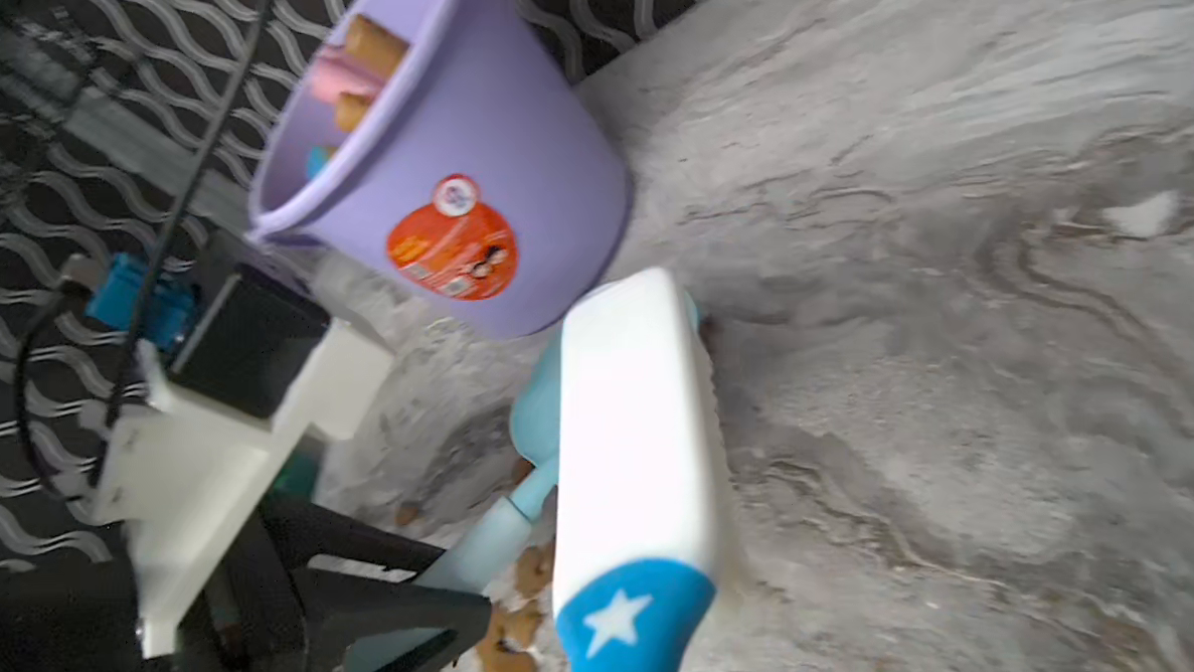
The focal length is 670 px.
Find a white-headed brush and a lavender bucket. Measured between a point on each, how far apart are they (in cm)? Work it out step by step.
White-headed brush: pixel (636, 460), depth ≈ 13.5 cm
Lavender bucket: pixel (474, 177), depth ≈ 38.2 cm
Offset in the image plane ≈ 16.0 cm
Depth offset = 38.2 - 13.5 = 24.7 cm
Distance = sqrt(offset in the image plane^2 + depth offset^2) = sqrt(16.0^2 + 24.7^2) = 29.4 cm
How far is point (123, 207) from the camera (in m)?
0.782
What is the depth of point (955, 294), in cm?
29.6
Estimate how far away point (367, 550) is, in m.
0.239
